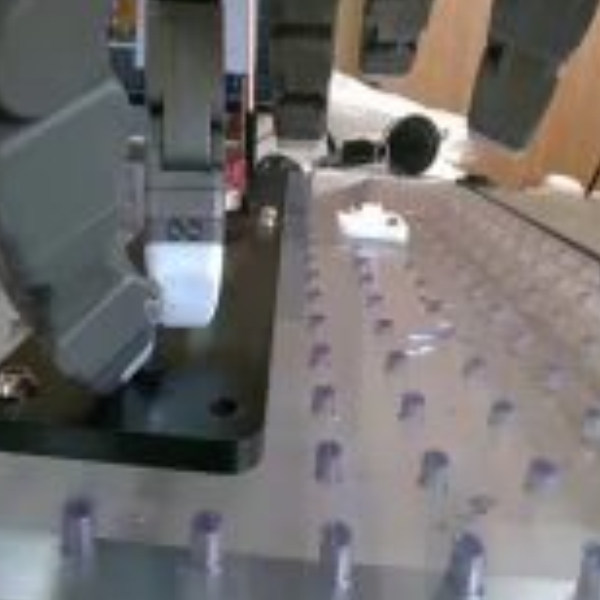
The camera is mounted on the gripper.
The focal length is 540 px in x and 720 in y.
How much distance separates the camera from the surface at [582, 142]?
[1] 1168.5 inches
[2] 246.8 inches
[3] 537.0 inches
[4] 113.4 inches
4

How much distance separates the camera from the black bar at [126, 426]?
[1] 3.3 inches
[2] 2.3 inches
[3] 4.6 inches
3

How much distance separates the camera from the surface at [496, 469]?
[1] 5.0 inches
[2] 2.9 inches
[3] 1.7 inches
1

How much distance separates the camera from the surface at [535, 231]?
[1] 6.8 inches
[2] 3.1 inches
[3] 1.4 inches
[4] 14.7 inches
4

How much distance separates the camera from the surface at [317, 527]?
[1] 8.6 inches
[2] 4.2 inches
2

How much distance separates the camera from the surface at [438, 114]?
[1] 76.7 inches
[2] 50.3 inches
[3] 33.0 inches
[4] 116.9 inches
2

